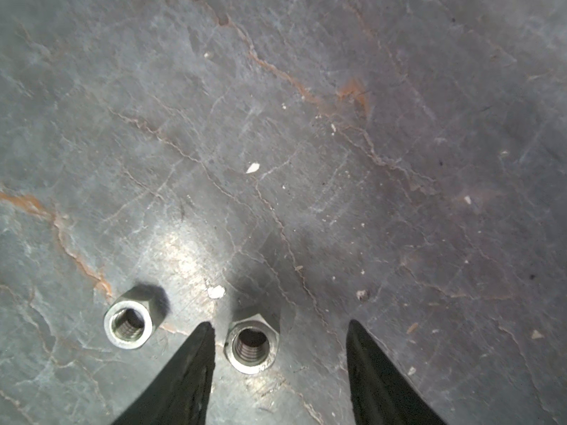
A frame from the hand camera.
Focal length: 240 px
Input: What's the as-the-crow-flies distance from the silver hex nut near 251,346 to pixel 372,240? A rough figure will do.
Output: ~3 in
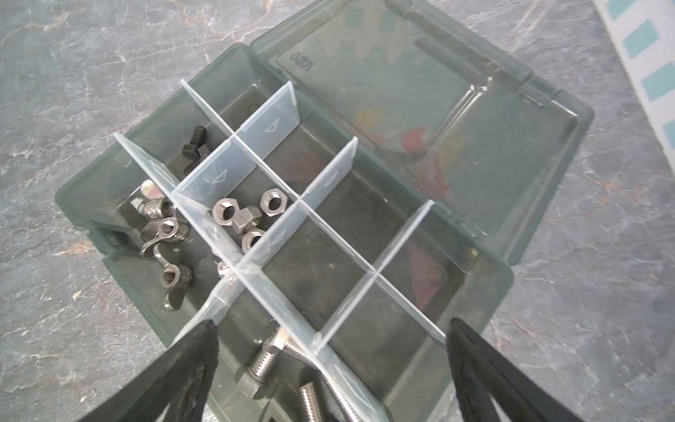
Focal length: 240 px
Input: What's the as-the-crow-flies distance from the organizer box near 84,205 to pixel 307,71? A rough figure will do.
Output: ~9 in
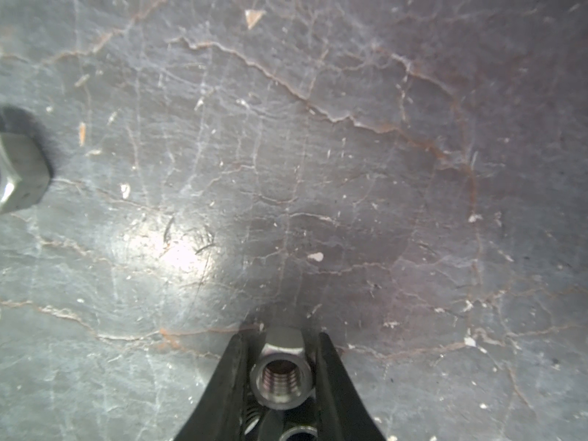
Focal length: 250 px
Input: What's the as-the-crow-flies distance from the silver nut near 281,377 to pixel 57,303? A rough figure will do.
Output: ~4 in
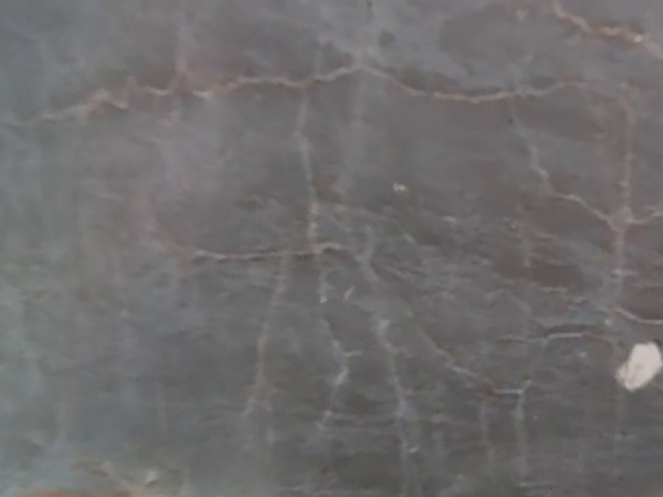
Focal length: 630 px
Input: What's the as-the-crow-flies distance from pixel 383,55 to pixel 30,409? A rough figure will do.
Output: ~3 in
